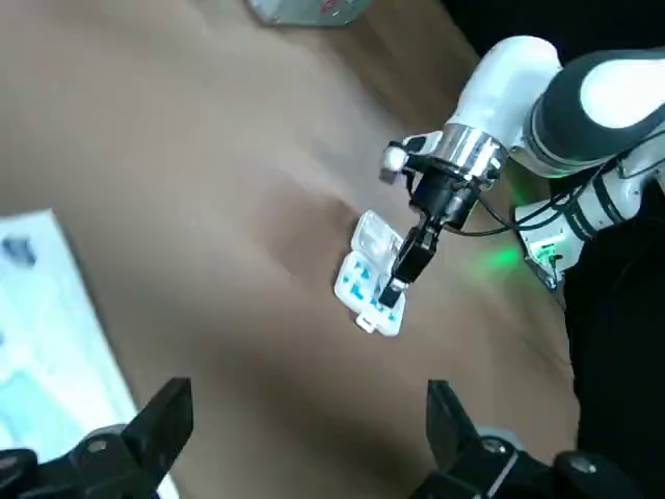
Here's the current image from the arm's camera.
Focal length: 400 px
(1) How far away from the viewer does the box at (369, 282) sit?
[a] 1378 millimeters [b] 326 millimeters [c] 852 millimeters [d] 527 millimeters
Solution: d
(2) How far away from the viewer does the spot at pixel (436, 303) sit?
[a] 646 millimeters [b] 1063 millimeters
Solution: a
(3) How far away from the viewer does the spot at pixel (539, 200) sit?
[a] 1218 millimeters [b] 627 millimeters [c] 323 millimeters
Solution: a
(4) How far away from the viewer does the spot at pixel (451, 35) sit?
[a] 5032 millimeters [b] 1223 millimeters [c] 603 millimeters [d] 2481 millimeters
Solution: b
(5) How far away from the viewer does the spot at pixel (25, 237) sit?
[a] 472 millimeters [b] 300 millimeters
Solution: b
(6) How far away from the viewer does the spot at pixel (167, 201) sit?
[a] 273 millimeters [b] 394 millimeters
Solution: b
